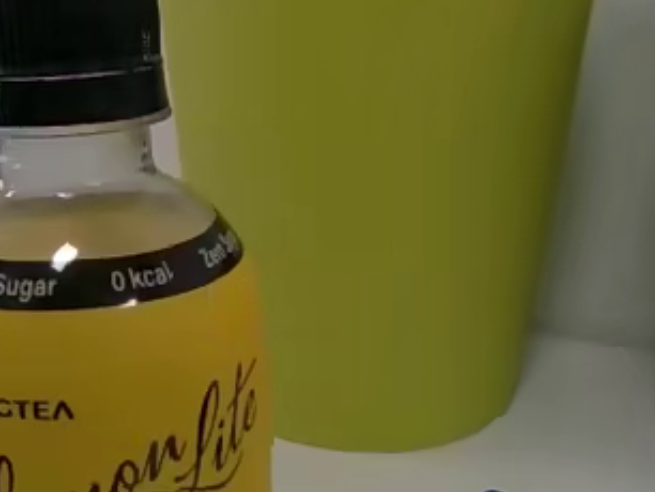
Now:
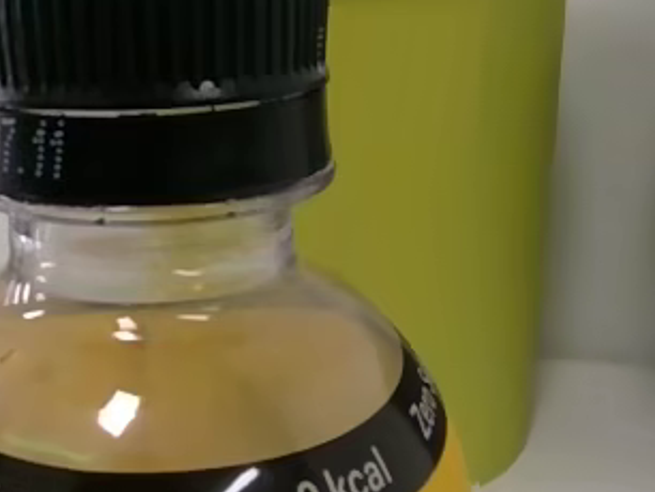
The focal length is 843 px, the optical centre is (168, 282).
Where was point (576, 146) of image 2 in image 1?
[593, 124]
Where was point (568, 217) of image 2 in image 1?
[577, 194]
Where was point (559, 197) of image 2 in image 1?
[570, 174]
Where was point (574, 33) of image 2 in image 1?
[604, 8]
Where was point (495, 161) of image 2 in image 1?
[507, 119]
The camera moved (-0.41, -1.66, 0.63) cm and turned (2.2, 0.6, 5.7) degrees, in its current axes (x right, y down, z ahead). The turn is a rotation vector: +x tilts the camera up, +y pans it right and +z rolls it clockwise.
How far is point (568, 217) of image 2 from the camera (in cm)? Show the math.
In image 1: (577, 194)
Lens distortion: small
With the camera's turn undone = (577, 194) rotated by (-2.2, -0.6, -5.7) degrees = (555, 188)
Disparity in y = 188 - 217 = -29 px
Pixels from centre = 188 - 282 = -94 px
Depth = (focal length × move down - pixels from centre × move ahead) / disparity = (843 × (-1.66) - (-94) × 0.63) / (-29) = (-1399.38 - (-59.22)) / (-29) = -1340.16 / (-29) = 46.2 cm
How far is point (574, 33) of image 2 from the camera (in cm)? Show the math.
In image 1: (604, 8)
Lens distortion: small
With the camera's turn undone = (604, 8) rotated by (-2.2, -0.6, -5.7) degrees = (560, 4)
Disparity in y = 4 - 33 = -29 px
Pixels from centre = 4 - 282 = -278 px
Depth = (focal length × move down - pixels from centre × move ahead) / disparity = (843 × (-1.66) - (-278) × 0.63) / (-29) = (-1399.38 - (-175.14)) / (-29) = -1224.24 / (-29) = 42.2 cm
